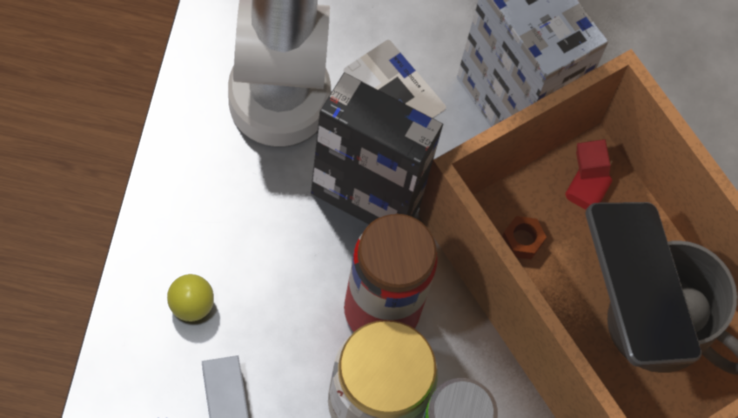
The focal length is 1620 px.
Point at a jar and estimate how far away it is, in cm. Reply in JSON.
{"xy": [383, 373], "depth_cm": 125.3}
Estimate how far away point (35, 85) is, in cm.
243.6
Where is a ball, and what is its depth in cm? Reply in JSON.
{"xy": [190, 297], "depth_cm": 133.7}
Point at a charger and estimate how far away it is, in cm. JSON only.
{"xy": [587, 190], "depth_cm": 141.7}
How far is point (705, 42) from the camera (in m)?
1.506
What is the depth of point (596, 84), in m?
1.351
